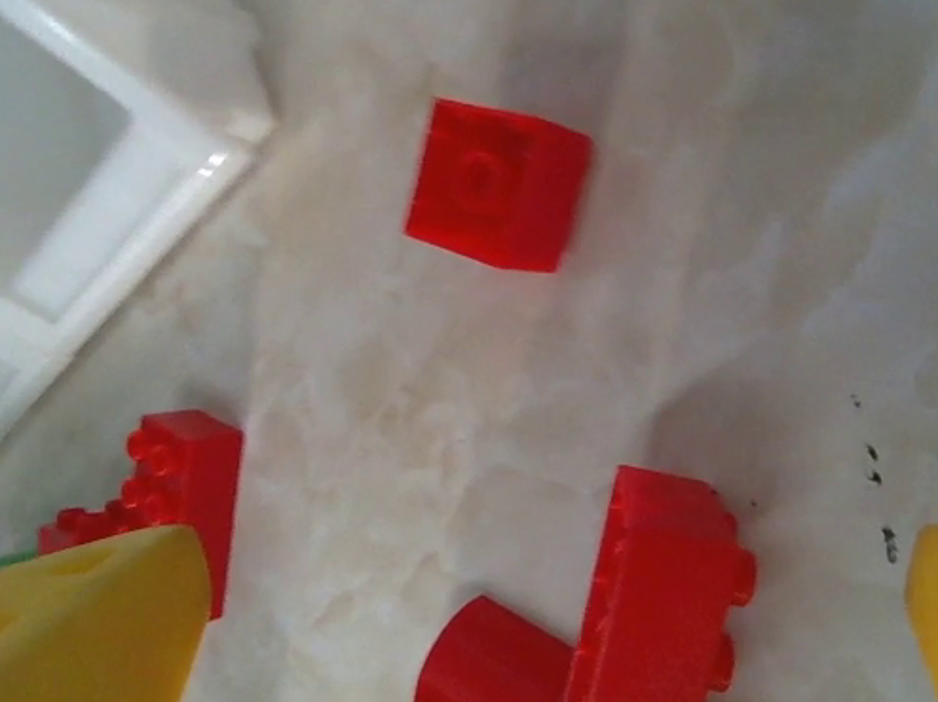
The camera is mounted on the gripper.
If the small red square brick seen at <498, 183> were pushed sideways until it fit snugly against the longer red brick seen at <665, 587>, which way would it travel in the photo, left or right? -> right
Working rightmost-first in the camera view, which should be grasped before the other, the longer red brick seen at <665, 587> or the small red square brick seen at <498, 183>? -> the longer red brick
